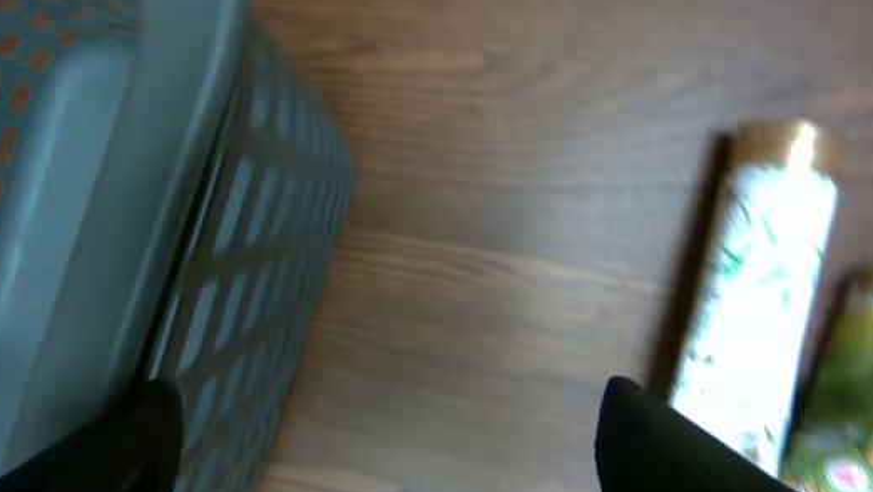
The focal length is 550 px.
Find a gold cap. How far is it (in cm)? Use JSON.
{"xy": [790, 144], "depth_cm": 27.4}
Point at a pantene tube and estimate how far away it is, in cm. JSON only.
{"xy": [735, 380], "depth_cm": 27.7}
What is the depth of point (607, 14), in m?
0.333
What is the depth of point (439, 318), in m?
0.353
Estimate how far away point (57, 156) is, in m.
0.358
